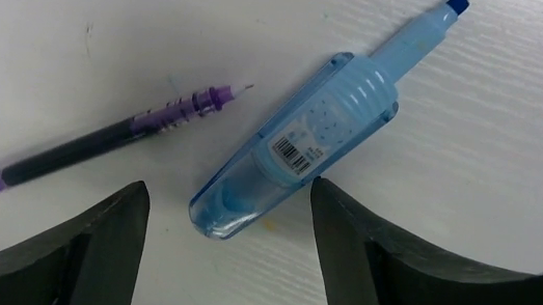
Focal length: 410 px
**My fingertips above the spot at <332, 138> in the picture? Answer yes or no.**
No.

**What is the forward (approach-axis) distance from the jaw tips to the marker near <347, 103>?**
Approximately 0.3 inches.

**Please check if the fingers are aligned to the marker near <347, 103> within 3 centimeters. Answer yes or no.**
No.

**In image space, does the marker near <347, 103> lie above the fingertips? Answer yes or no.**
Yes.

